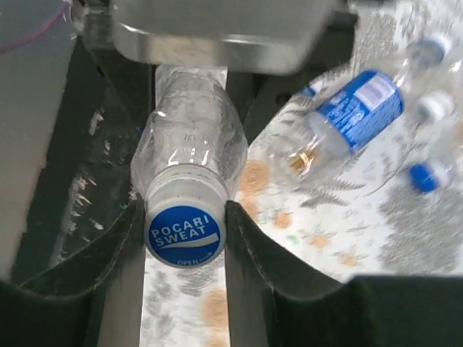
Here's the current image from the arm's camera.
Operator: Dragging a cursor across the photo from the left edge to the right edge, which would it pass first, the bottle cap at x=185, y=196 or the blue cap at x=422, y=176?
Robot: The bottle cap.
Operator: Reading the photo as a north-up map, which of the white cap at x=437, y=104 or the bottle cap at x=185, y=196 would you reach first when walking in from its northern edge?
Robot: The white cap.
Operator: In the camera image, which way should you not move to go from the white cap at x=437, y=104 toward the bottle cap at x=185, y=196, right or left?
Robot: Right.
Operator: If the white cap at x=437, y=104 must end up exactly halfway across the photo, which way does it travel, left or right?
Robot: Left.
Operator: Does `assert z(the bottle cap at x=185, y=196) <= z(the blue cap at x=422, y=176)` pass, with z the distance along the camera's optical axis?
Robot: Yes.
